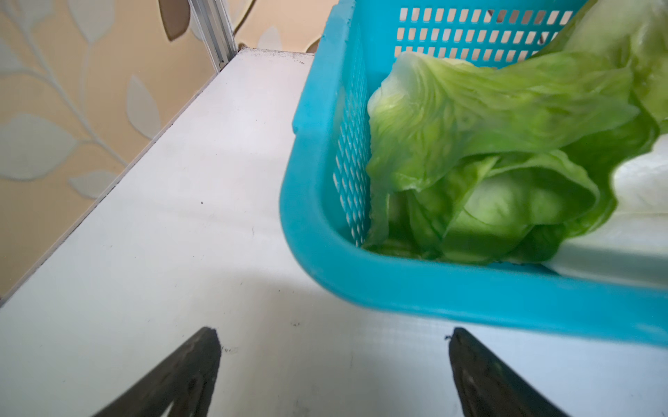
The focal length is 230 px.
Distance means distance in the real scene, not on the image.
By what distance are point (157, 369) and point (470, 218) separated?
14.2 centimetres

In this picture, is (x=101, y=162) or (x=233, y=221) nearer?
(x=233, y=221)

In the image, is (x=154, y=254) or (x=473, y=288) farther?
(x=154, y=254)

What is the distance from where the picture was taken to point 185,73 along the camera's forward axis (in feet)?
1.164

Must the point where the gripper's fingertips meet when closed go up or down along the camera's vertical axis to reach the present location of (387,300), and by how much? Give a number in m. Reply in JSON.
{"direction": "up", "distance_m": 0.028}

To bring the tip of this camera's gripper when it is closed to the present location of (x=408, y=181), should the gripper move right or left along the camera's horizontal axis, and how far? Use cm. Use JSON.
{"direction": "right", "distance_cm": 3.3}

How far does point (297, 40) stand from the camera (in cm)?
38.0

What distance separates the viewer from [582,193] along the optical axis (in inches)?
4.13

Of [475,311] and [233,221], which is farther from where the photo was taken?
[233,221]

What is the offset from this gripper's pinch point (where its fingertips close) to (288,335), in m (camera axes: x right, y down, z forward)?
(-0.029, 0.026, 0.053)

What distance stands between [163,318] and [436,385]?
0.176 metres

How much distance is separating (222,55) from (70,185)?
0.924 feet

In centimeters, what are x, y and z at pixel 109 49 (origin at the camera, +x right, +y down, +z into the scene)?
(-24.8, -16.4, 25.7)

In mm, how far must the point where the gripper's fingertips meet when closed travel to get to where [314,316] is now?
63

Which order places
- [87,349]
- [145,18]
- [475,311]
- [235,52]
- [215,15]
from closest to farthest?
[475,311]
[87,349]
[145,18]
[215,15]
[235,52]

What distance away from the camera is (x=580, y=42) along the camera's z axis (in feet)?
0.493

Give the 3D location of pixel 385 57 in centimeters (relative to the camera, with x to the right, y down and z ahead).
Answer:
(5.2, -14.0, 23.2)

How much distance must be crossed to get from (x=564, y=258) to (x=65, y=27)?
435mm

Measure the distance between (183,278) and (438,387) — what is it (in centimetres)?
18.0

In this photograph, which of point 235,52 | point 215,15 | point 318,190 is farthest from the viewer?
point 235,52

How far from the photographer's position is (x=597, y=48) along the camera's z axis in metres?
0.145

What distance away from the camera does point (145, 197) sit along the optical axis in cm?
21.2

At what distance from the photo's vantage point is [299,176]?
0.083 meters

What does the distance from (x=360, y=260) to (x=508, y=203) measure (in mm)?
98

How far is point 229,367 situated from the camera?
0.457 ft

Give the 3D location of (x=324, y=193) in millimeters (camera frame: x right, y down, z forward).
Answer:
(-3, -5, 84)

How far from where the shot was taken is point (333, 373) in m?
0.137
